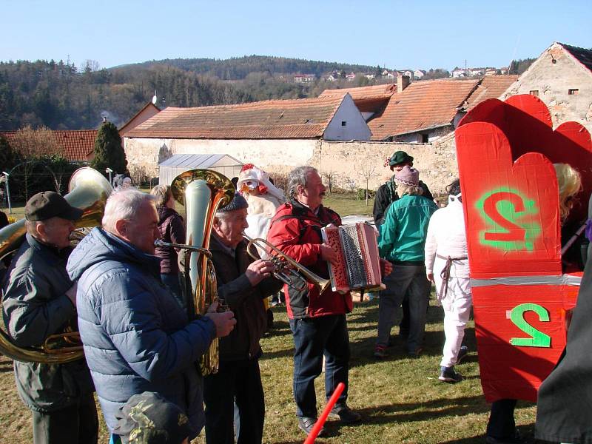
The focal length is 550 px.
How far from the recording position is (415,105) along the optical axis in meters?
33.7

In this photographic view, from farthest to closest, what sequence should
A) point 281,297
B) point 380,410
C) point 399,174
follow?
point 281,297
point 399,174
point 380,410

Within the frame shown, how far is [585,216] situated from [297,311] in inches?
82.8

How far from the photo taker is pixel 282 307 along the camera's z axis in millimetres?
7668

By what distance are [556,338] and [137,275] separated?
2.46 m

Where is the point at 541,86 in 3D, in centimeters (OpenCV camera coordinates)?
(926, -510, 2066)

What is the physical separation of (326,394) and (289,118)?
27741 millimetres

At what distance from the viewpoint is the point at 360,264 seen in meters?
4.05

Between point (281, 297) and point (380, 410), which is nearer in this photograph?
point (380, 410)

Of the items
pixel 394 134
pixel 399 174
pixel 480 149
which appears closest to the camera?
pixel 480 149

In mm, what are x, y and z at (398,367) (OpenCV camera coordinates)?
(1027, 1457, 5480)

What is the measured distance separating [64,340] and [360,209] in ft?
56.6

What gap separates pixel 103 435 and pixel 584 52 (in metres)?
12.4

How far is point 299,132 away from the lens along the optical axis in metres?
29.3

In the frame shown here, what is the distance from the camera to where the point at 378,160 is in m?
25.5

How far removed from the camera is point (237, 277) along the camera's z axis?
11.0 ft

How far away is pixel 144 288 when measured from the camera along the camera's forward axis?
2379mm

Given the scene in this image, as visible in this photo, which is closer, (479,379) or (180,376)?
(180,376)

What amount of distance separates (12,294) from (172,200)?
2.72 m

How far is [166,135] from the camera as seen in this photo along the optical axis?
36.1 m

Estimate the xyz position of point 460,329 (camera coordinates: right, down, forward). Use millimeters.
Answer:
(1477, 966, 4906)

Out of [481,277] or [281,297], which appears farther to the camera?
[281,297]

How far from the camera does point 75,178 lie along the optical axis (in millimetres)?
4180
